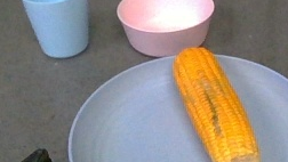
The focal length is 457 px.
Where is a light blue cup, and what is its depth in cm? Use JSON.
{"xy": [57, 11], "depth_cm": 50.2}
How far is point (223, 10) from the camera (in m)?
0.637
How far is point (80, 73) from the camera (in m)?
0.520
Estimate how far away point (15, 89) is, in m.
0.496
